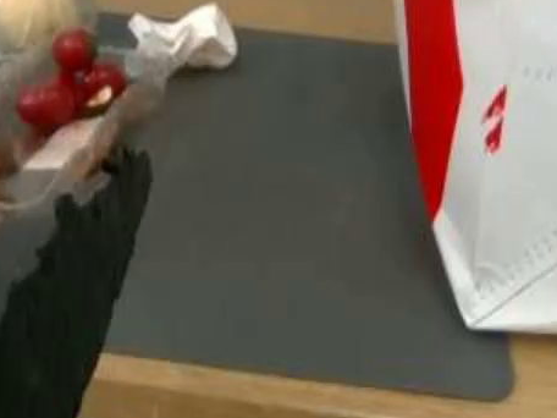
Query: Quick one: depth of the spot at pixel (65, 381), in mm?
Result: Roughly 94 mm from the viewpoint.
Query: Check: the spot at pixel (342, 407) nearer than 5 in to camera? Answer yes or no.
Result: No.
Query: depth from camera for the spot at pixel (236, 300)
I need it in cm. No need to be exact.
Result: 30 cm or so.
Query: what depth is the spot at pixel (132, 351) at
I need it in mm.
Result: The depth is 274 mm.
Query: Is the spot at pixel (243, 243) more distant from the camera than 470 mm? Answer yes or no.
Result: No.
